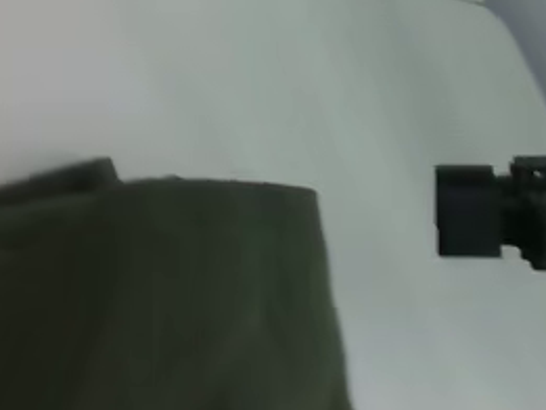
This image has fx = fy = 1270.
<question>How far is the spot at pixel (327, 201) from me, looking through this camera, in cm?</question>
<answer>57.2 centimeters</answer>
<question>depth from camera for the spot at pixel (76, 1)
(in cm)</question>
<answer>49.6 centimeters</answer>
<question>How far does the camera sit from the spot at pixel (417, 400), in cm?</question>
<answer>54.8 centimeters</answer>
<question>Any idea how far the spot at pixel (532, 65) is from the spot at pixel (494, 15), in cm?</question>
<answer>5.1 centimeters</answer>
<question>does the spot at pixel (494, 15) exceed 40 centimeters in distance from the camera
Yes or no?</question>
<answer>yes</answer>
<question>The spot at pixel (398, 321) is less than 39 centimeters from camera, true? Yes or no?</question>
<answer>no</answer>
